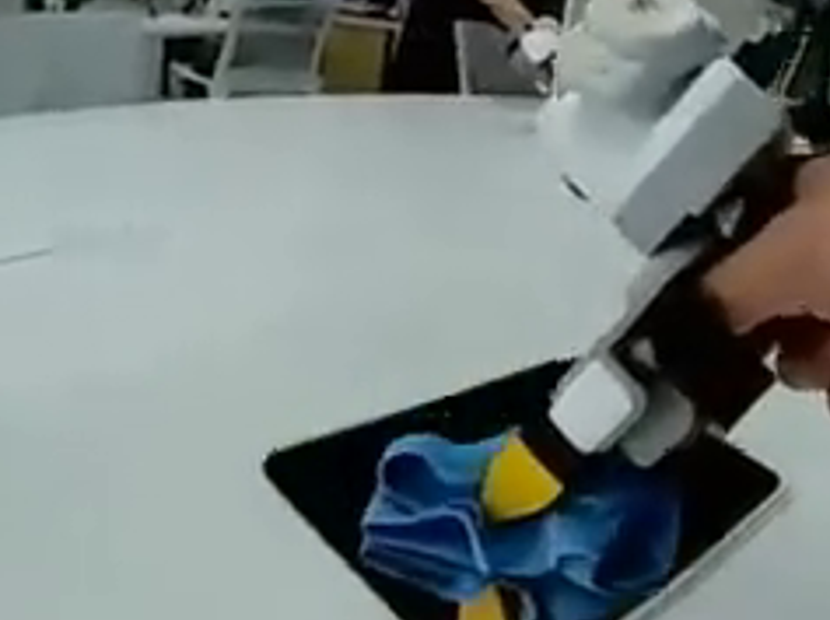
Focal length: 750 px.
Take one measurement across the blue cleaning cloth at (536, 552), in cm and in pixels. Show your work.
Real size ≈ 12.1 cm
Edges: (371, 501), (652, 589)
Size in the image = √((652 − 371)² + (589 − 501)²) = 294 px
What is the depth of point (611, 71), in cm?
20.2
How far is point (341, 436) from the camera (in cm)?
37.3
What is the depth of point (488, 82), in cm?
163.3
